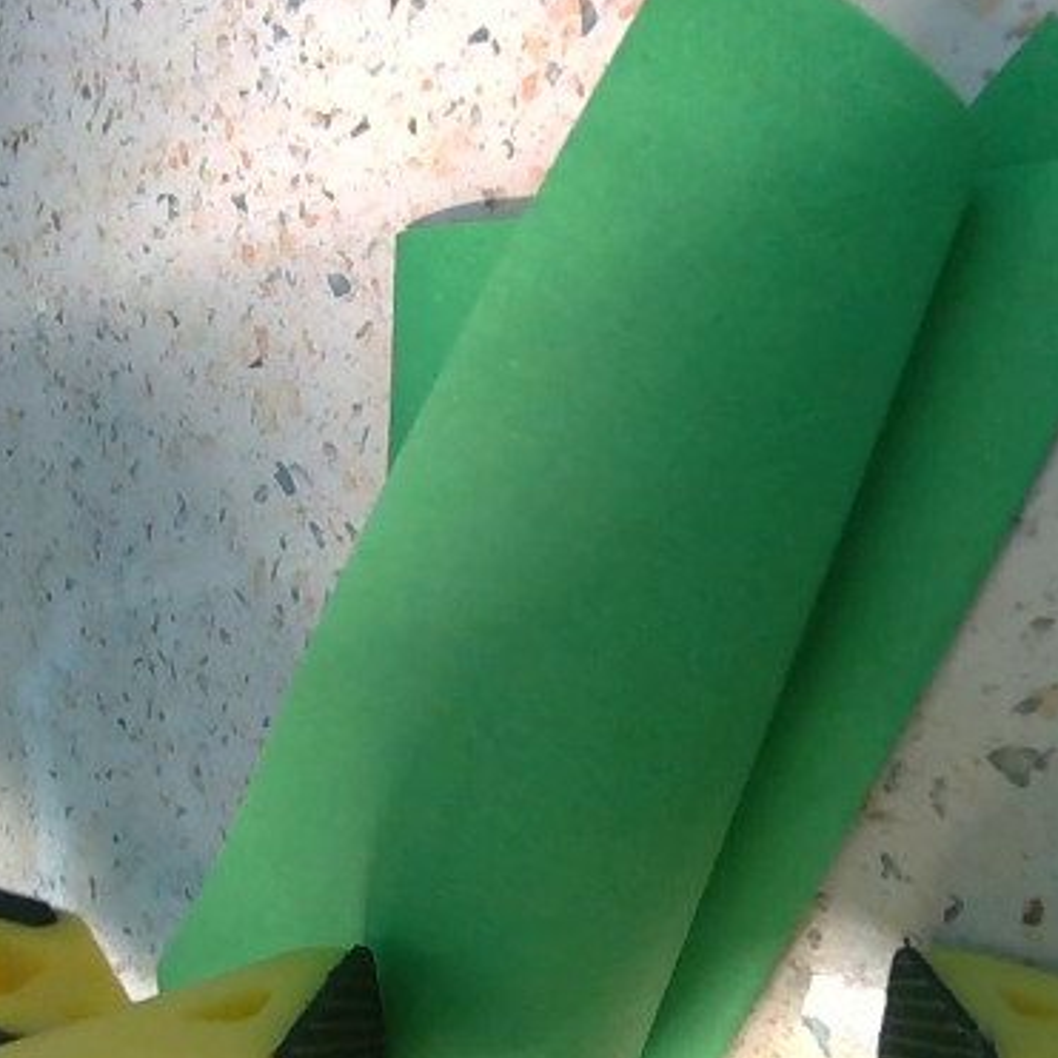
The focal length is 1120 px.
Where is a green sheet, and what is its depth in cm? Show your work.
Position in the image: (628, 643)
Opposite edges: (393, 474), (894, 734)
Size in the image = sqrt((894 - 393)**2 + (734 - 474)**2) = 564 px
Actual size ~ 4.6 cm
Depth = focal length * actual size / size in the image = 1120 * 4.6 / 564 = 9.1 cm
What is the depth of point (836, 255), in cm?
7.8
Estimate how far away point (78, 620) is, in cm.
18.7
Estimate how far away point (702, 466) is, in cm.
8.3
